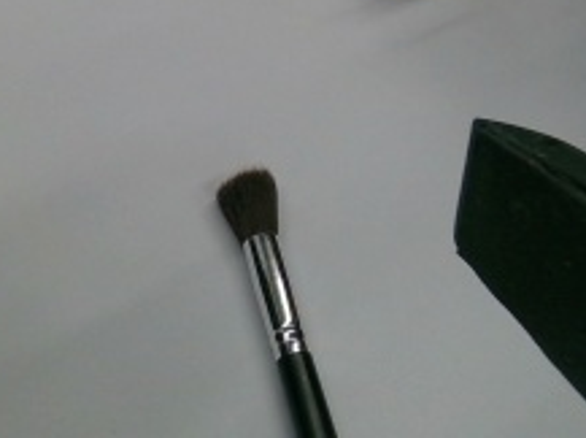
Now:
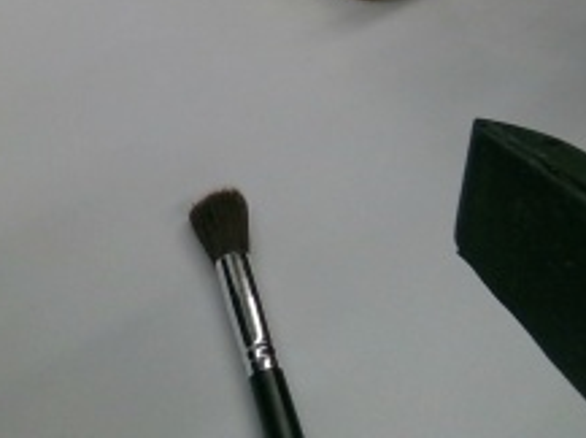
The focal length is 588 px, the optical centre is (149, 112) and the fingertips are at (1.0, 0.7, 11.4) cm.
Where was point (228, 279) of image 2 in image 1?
[255, 260]
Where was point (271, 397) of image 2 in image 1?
[300, 381]
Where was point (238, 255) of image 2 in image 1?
[267, 236]
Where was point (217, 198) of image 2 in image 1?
[246, 178]
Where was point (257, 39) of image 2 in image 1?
[287, 19]
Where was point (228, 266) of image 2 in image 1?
[256, 247]
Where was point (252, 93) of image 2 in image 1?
[281, 73]
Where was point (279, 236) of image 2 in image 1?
[308, 218]
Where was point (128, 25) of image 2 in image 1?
[153, 2]
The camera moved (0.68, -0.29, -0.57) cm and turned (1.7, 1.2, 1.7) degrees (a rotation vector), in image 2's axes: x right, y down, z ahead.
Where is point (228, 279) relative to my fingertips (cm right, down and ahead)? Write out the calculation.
In image 1: (255, 260)
Lens distortion: small
Without the rotation = (255, 260) rotated by (-1.7, -1.2, -1.7) degrees = (248, 275)
Shift in x = 248 − 228 = 20 px
Pixels from centre = 248 − 149 = 99 px
Depth = (focal length × move right − pixels from centre × move ahead) ÷ shift = (588 × 0.68 − 99 × (-0.57)) ÷ 20 = (399.84 − (-56.43)) ÷ 20 = 456.27 ÷ 20 = 22.8 cm
Right of the camera = (x − centre x) × depth ÷ focal length = (228 − 149) × 22.8 ÷ 588 = 3.1 cm
Down from the camera = (y − centre y) × depth ÷ focal length = (279 − 112) × 22.8 ÷ 588 = 6.5 cm
From the fingertips = (right, down, depth) − fingertips = (3.1, 6.5, 22.8) − (1.0, 0.7, 11.4) = (2.1, 5.8, 11.4) cm
Between the fingers? no
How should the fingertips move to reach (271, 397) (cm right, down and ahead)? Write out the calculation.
In image 1: (300, 381)
Lens distortion: small
Without the rotation = (300, 381) rotated by (-1.7, -1.2, -1.7) degrees = (297, 396)
Shift in x = 297 − 271 = 26 px
Pixels from centre = 297 − 149 = 148 px
Depth = (focal length × move right − pixels from centre × move ahead) ÷ shift = (588 × 0.68 − 148 × (-0.57)) ÷ 26 = (399.84 − (-84.36)) ÷ 26 = 484.2 ÷ 26 = 18.6 cm
Right of the camera = (x − centre x) × depth ÷ focal length = (271 − 149) × 18.6 ÷ 588 = 3.9 cm
Down from the camera = (y − centre y) × depth ÷ focal length = (397 − 112) × 18.6 ÷ 588 = 9.0 cm
From the fingertips = (right, down, depth) − fingertips = (3.9, 9.0, 18.6) − (1.0, 0.7, 11.4) = (2.9, 8.3, 7.2) cm
Between the fingers? no
